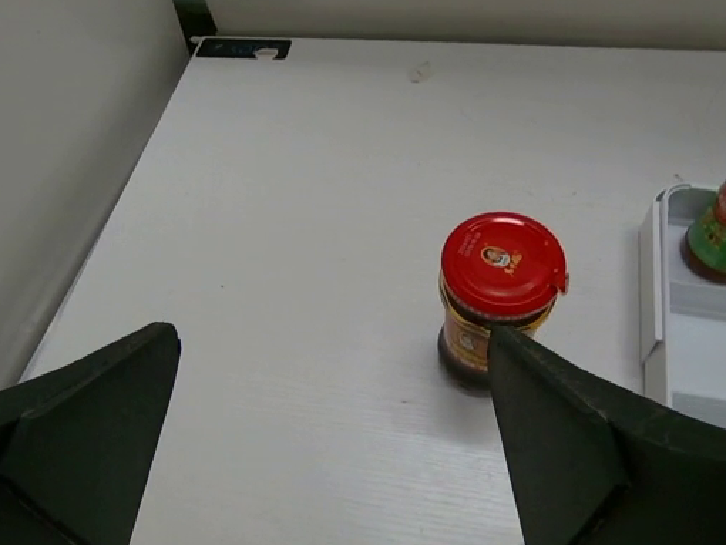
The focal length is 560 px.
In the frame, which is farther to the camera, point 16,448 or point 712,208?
point 712,208

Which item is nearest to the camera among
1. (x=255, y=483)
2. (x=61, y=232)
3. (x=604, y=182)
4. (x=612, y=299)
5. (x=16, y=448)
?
(x=16, y=448)

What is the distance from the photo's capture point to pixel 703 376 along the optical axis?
38.5 cm

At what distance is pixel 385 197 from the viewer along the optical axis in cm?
50.4

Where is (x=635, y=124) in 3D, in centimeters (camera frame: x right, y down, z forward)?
(25.2, -13.7, 51.9)

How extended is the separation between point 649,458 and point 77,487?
92 millimetres

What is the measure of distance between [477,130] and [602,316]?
8.44 inches

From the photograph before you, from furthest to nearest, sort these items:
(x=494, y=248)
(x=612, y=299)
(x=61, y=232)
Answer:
1. (x=61, y=232)
2. (x=612, y=299)
3. (x=494, y=248)

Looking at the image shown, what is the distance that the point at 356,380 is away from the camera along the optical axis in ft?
1.369

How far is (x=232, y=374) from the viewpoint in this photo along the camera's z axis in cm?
43.0

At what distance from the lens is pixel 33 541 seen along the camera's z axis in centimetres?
8.5

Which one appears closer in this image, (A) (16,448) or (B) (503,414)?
(A) (16,448)

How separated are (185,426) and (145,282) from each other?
0.141 meters

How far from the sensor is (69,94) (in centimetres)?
50.8

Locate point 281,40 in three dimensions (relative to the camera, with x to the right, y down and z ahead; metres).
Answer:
(-0.094, -0.267, 0.640)

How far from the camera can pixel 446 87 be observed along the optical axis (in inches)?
22.45

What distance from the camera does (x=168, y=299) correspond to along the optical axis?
0.472 meters

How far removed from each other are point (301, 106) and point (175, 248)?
0.200 metres

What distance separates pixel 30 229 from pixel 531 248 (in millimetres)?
430

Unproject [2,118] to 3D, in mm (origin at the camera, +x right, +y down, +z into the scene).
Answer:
(-292, -125, 442)

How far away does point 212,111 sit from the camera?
590 mm

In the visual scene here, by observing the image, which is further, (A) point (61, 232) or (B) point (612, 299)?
(A) point (61, 232)
